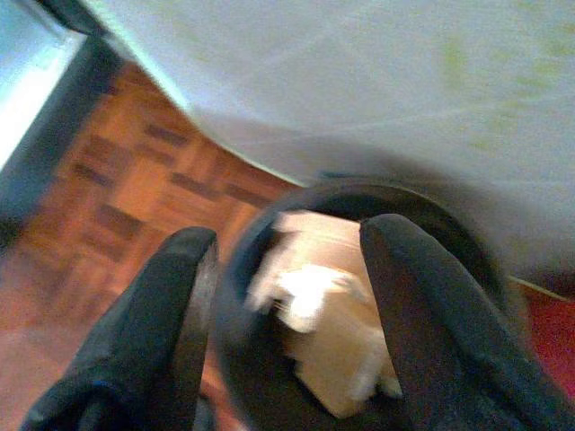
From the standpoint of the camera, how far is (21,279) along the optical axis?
2.635 feet

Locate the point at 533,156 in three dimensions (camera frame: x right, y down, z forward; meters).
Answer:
(0.185, -0.042, 0.272)

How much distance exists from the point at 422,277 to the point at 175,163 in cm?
76.5

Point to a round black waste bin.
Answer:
(359, 268)

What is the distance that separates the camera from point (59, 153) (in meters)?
0.813

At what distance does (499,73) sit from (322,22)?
0.369ft

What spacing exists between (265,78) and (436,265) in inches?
12.20

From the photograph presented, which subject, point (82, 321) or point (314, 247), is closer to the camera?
point (314, 247)

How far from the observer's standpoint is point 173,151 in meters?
0.785

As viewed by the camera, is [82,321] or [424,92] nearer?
[424,92]

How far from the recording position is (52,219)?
81.3 centimetres

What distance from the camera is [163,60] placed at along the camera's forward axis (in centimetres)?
41.0

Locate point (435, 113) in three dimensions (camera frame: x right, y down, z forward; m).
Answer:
(0.112, -0.075, 0.276)

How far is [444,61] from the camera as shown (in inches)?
8.75

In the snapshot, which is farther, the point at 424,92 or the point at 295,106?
the point at 295,106

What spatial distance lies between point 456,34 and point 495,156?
133 millimetres

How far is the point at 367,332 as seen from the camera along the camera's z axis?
422mm

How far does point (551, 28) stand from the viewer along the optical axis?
0.568 ft
